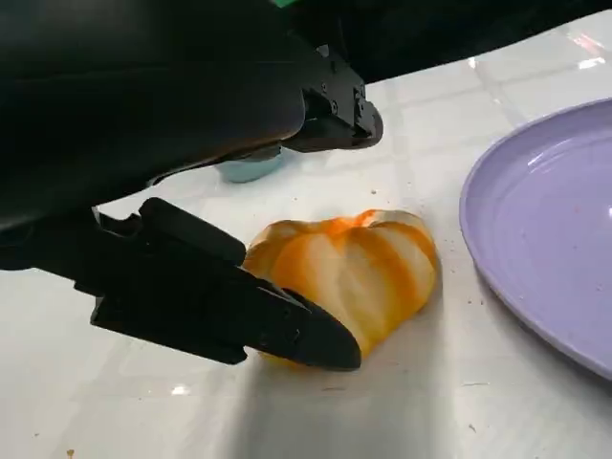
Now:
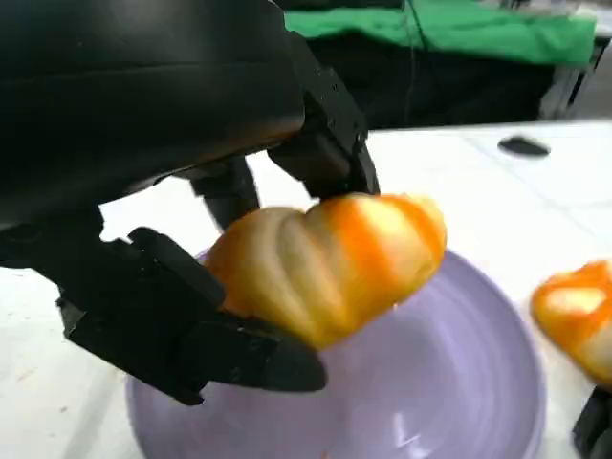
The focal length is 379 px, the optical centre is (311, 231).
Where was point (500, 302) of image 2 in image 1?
out of view
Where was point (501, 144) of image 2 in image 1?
out of view
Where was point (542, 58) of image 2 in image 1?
out of view
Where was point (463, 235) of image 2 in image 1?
out of view
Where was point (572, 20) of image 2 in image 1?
out of view
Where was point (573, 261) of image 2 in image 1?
out of view
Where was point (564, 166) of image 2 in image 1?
out of view
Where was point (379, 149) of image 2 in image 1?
out of view
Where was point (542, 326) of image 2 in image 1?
out of view
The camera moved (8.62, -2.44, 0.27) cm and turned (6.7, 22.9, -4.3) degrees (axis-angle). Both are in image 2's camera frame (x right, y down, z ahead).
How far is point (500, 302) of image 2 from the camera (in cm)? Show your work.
In image 1: out of view, so can't triangulate
Depth by eye ≈ 21.1 cm
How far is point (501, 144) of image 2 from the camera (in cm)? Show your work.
In image 1: out of view, so can't triangulate
Depth by eye ≈ 47.7 cm
